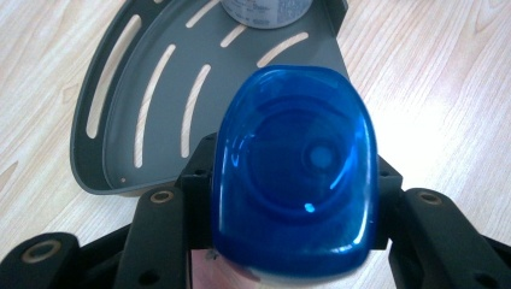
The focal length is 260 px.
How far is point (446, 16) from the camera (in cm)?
23.9
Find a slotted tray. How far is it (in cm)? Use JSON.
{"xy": [107, 172], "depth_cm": 21.5}
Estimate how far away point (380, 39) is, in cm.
23.7
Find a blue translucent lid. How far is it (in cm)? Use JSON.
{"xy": [293, 210], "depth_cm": 7.2}
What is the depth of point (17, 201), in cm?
21.9
